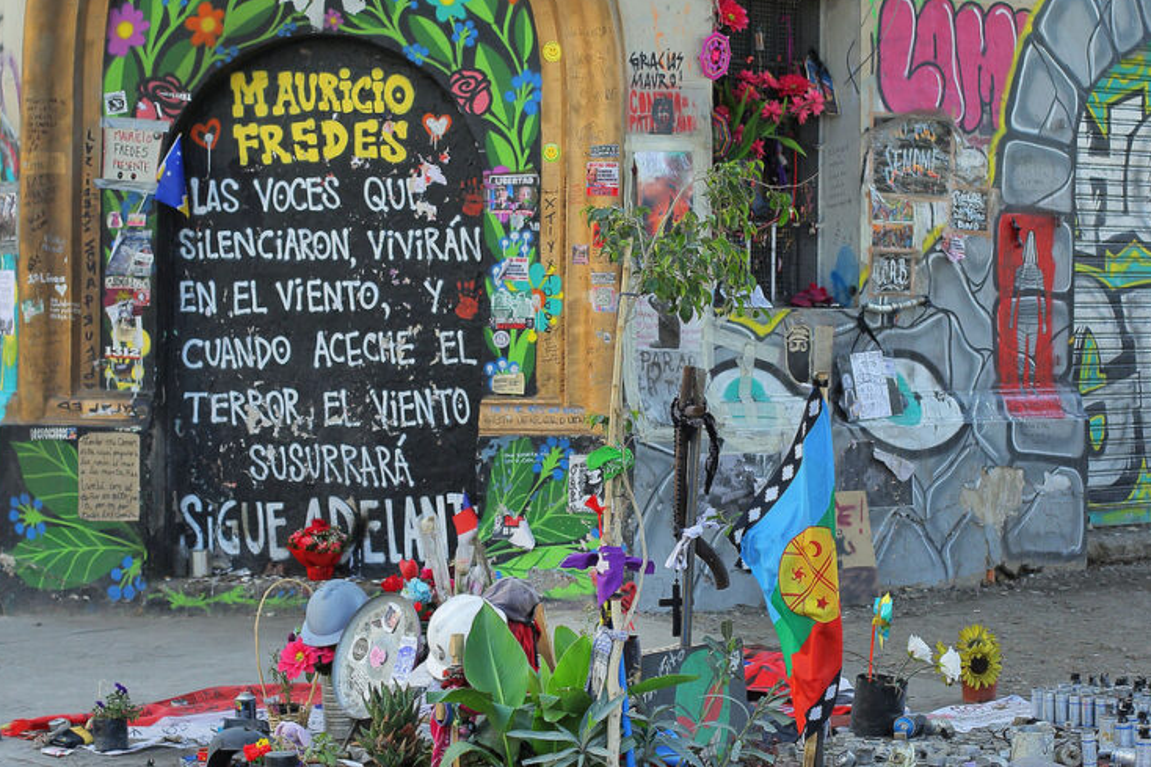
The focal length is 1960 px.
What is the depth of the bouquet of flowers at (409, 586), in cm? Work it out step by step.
Endpoints: (386, 577), (432, 613)
Actual size ≈ 21.1 cm
Size in the image = √((432 − 386)² + (613 − 577)²) = 58 px
Distance from the camera = focal length × actual size ÷ size in the image = 1960 × 21.1 ÷ 58 = 713.0 cm
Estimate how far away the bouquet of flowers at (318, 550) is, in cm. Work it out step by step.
Endpoints: (300, 529), (332, 577)
Actual size ≈ 25.2 cm
Size in the image = √((332 − 300)² + (577 − 529)²) = 58 px
Distance from the camera = focal length × actual size ÷ size in the image = 1960 × 25.2 ÷ 58 = 851.6 cm
